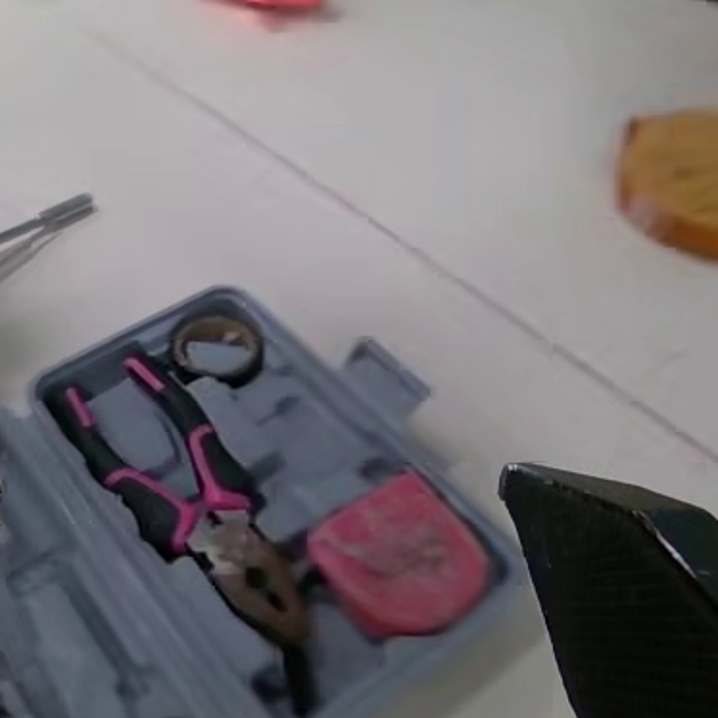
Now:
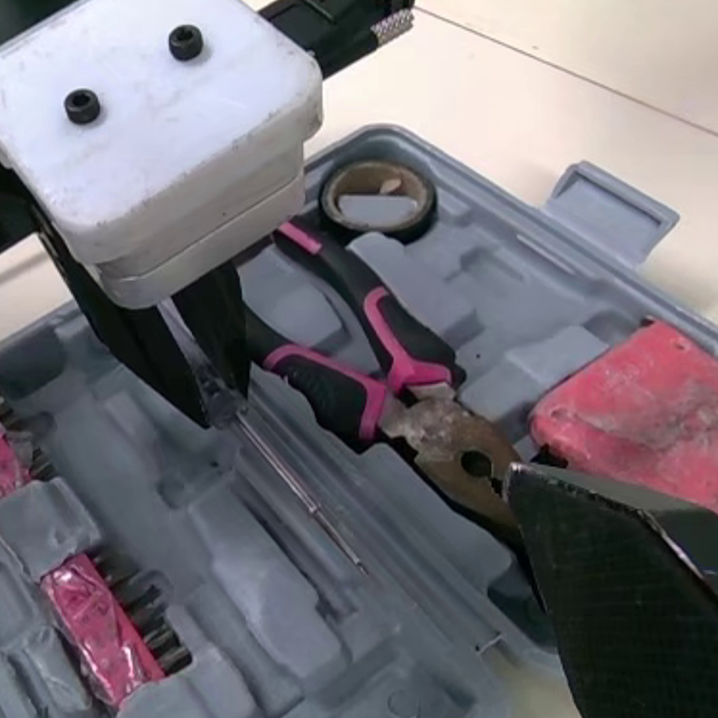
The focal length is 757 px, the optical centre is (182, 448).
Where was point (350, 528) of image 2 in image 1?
[153, 625]
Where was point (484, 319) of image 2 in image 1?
[285, 457]
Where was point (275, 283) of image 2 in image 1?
[126, 413]
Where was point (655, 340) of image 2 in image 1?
[405, 486]
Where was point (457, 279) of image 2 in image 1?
[270, 421]
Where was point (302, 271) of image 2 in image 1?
[149, 405]
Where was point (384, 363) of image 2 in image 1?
[201, 489]
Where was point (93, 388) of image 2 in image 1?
out of view
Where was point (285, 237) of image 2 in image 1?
[136, 374]
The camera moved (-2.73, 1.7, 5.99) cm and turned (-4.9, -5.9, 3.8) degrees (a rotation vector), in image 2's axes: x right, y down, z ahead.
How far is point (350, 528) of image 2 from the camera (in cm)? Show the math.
Same point in image 1: (153, 625)
Lens distortion: small
With the camera's turn undone = (153, 625) rotated by (4.9, 5.9, -3.8) degrees = (240, 557)
Disparity in x = 240 - 350 = -110 px
Pixels from centre = 240 - 182 = 58 px
Depth = (focal length × move right - pixels from centre × move ahead) / disparity = (757 × (-2.73) - 58 × 5.99) / (-110) = (-2066.61 - 347.42) / (-110) = -2414.03 / (-110) = 21.9 cm
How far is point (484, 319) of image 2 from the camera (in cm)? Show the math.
Same point in image 1: (285, 457)
Lens distortion: small
With the camera's turn undone = (285, 457) rotated by (4.9, 5.9, -3.8) degrees = (364, 382)
Disparity in x = 364 - 484 = -120 px
Pixels from centre = 364 - 182 = 182 px
Depth = (focal length × move right - pixels from centre × move ahead) / disparity = (757 × (-2.73) - 182 × 5.99) / (-120) = (-2066.61 - 1090.18) / (-120) = -3156.79 / (-120) = 26.3 cm
